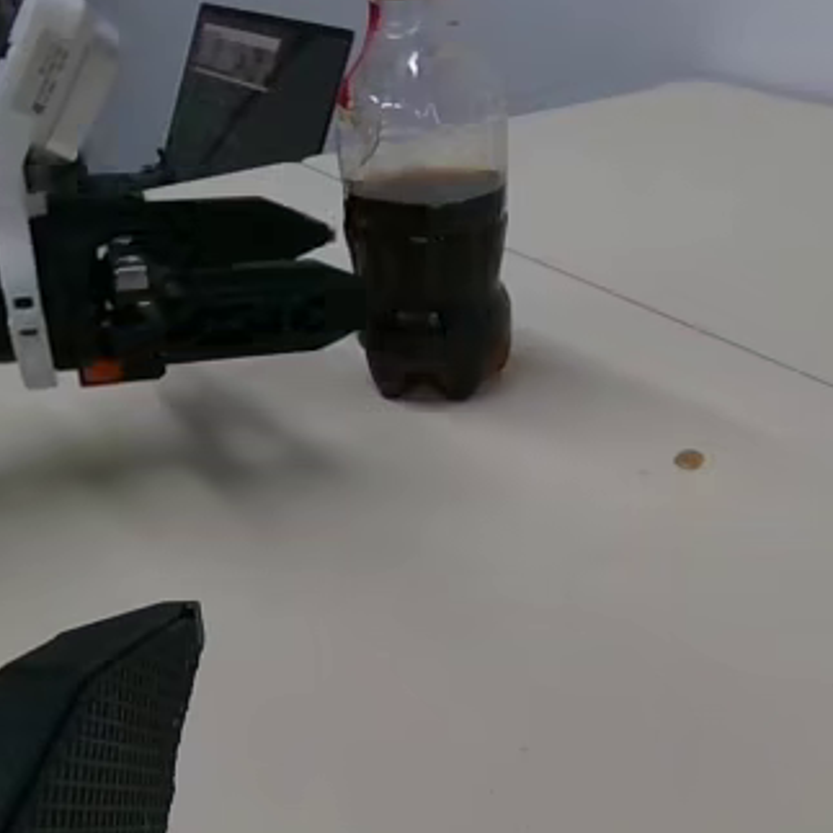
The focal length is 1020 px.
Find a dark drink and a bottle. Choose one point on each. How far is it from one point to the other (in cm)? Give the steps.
Dark drink: at (424, 228), depth ≈ 34.6 cm
Bottle: at (424, 112), depth ≈ 33.9 cm
Difference in the image plane ≈ 3.7 cm
Depth difference = 34.6 - 33.9 = 0.7 cm
Total distance = sqrt(difference in the image plane^2 + depth difference^2) = sqrt(3.7^2 + 0.7^2) = 3.8 cm
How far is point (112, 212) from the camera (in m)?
0.309
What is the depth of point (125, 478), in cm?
34.0
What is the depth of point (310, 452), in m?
0.350
